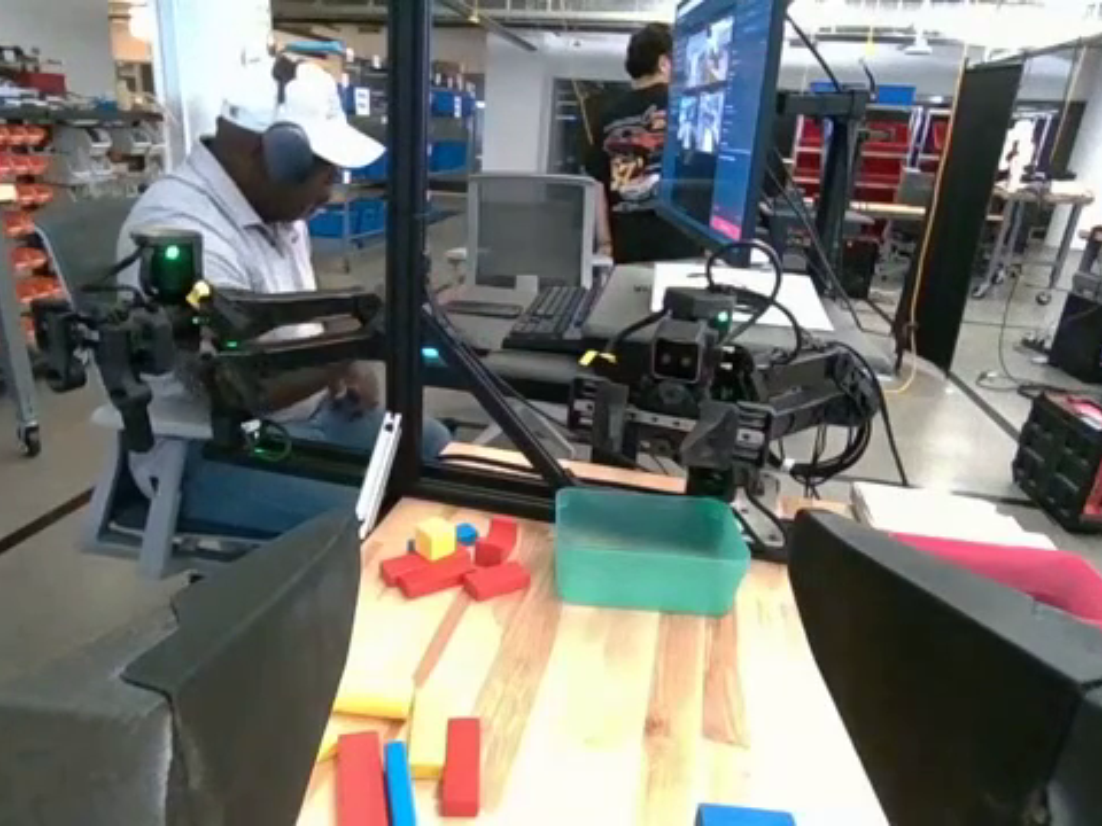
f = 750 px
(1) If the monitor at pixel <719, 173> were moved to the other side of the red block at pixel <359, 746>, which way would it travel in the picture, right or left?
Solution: left
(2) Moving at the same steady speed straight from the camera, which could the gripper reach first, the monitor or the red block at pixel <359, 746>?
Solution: the red block
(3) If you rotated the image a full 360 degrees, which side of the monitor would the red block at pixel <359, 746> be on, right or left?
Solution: left
